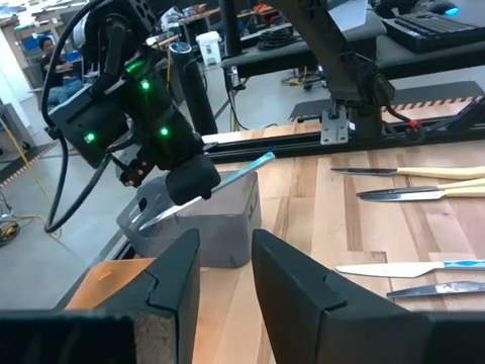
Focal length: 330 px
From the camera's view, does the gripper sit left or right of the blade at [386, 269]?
left

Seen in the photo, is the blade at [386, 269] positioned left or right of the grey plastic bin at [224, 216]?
right

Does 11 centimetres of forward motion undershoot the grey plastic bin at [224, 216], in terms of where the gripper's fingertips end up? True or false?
true

